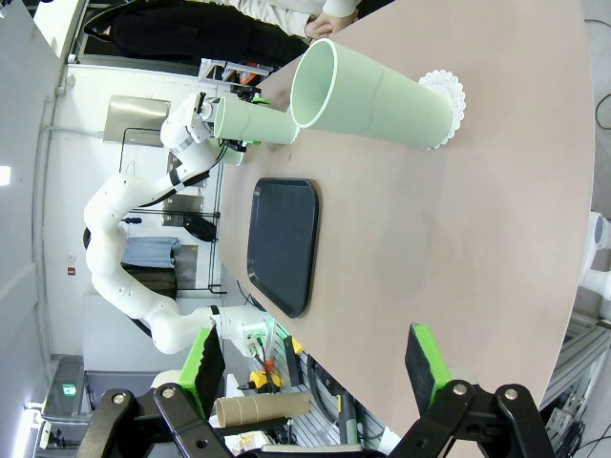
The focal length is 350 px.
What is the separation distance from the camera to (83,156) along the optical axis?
3.504m

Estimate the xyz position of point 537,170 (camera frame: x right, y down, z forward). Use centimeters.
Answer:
(20.4, -6.0, 25.5)

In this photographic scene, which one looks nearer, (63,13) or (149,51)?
(149,51)

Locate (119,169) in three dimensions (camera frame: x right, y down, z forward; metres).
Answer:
(-2.265, -0.833, 3.744)

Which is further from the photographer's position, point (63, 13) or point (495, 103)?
point (63, 13)

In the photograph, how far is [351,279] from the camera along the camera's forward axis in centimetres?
50.1

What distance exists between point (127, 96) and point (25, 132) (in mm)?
1438

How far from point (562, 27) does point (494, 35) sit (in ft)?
0.276

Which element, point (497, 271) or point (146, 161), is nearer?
point (497, 271)

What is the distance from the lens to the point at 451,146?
346 millimetres

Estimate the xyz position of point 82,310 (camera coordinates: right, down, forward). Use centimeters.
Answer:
(-285.3, 92.7, 371.8)

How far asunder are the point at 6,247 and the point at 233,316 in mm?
2897

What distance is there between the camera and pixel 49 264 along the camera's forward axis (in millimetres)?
3452

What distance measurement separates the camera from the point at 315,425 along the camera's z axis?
85.8 centimetres

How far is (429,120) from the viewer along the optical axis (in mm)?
329

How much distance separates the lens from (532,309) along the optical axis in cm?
25.6

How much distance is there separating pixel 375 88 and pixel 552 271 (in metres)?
0.221

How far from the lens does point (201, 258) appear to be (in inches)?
175.78

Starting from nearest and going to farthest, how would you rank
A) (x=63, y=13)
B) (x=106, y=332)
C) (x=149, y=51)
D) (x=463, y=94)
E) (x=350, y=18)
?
(x=463, y=94) < (x=350, y=18) < (x=149, y=51) < (x=63, y=13) < (x=106, y=332)

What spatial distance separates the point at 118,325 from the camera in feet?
12.985

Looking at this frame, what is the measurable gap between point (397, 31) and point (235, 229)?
2.546 ft

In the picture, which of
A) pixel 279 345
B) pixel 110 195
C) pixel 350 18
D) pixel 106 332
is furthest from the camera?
pixel 106 332

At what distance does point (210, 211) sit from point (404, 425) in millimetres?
4201
